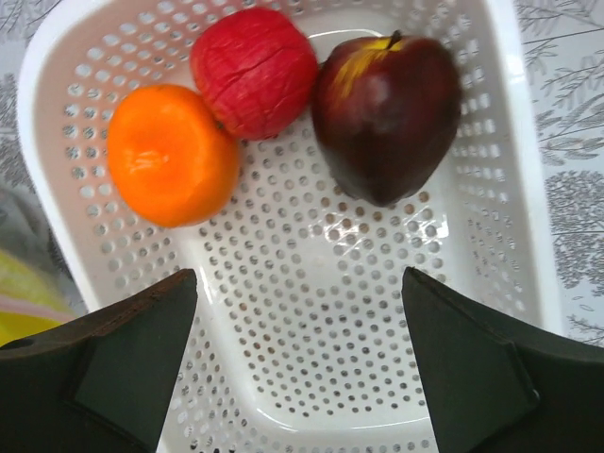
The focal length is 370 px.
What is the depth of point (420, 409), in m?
0.292
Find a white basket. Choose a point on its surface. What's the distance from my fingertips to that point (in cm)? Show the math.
Where the fingertips would meet: pixel (298, 278), depth ≈ 14.9 cm
White basket: pixel (298, 363), depth ≈ 29.8 cm
Forward = object depth − fingertip depth = 29.8 − 14.9 = 14.9 cm
Right of the fingertips ≈ -0.2 cm
Down from the fingertips ≈ 8.8 cm
Straight-line distance = √(forward² + right² + down²) = √(14.9² + (-0.2)² + 8.8²) = 17.3 cm
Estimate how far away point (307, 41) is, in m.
0.189
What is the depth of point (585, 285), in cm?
24.5
